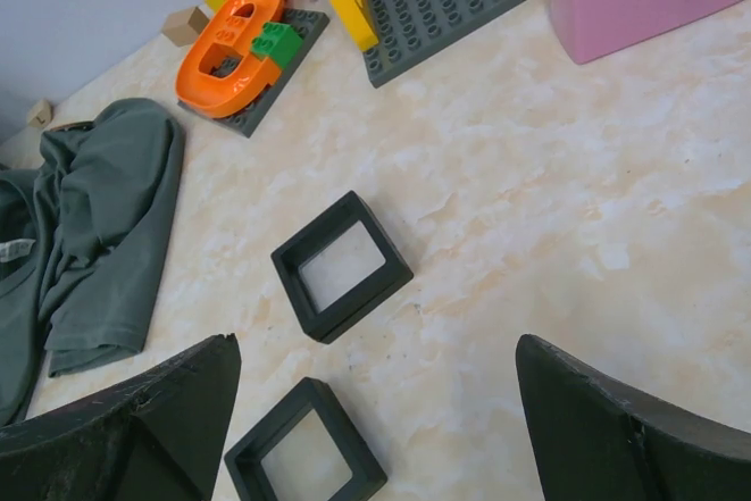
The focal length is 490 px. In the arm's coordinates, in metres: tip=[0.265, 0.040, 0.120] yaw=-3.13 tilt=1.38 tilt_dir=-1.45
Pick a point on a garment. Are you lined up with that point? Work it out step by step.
Garment: pixel (66, 301)
Spot straight below the gripper: (492, 413)
Error right in the picture ≈ -0.365 m
Error up in the picture ≈ 0.131 m
Picture right, in the arm's axes = (cos(yaw), sin(yaw)) = (cos(-3.13), sin(-3.13)) = (-1.000, -0.012)
Picture up, in the arm's axes = (-sin(yaw), cos(yaw)) = (0.012, -1.000)
Move = error right * picture right + error up * picture up = -0.365 * (-1.000, -0.012) + 0.131 * (0.012, -1.000) = (0.367, -0.127) m
Target = tip + move = (0.265, 0.040) + (0.367, -0.127) = (0.632, -0.087) m
Distance to move = sqrt(0.367^2 + (-0.127)^2) = 0.388 m
Lined up (within 0.02 m)? 0.388 >= 0.02, so no
